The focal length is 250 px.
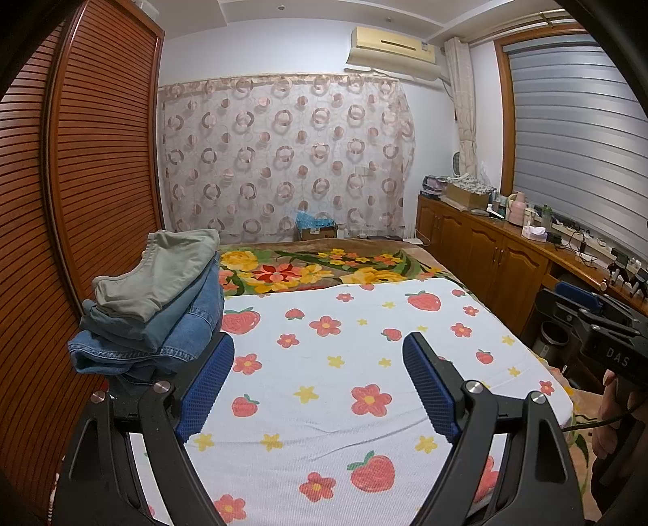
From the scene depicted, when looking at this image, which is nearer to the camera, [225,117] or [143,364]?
[143,364]

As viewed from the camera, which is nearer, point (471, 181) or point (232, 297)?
point (232, 297)

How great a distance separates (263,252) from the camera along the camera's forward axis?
4.623 ft

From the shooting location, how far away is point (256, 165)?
1.903m

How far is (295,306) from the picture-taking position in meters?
0.480

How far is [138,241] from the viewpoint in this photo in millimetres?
898

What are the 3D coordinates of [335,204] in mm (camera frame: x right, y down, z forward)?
(154, -582, 2134)

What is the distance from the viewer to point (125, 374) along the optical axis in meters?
0.228

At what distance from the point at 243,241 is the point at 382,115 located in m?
1.680

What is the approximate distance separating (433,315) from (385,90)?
7.037ft

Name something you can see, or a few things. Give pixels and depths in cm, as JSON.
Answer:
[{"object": "cabinet", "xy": [486, 251], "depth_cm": 140.1}, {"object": "folded pants", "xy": [160, 316], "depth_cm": 23.7}, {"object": "cardboard box", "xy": [465, 194], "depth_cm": 160.3}]

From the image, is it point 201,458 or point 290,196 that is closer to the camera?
point 201,458

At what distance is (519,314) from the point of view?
111.4 centimetres

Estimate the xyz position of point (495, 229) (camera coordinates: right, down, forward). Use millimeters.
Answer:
(1135, -273, 1301)

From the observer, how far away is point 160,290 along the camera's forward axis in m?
0.255

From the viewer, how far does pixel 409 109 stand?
5.993 feet

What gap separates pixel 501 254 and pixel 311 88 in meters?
1.897

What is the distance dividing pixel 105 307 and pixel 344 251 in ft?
4.302
